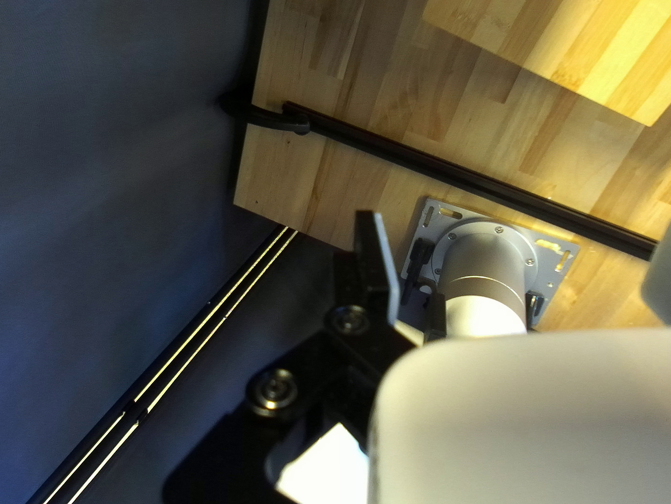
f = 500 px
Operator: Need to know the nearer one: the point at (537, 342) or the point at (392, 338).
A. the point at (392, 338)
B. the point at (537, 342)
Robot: B
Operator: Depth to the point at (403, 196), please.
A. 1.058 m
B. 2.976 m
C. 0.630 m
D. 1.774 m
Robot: C
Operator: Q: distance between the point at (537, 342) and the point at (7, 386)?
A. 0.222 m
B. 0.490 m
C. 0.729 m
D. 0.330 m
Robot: B
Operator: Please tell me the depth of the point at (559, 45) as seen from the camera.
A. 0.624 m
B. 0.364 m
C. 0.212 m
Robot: B
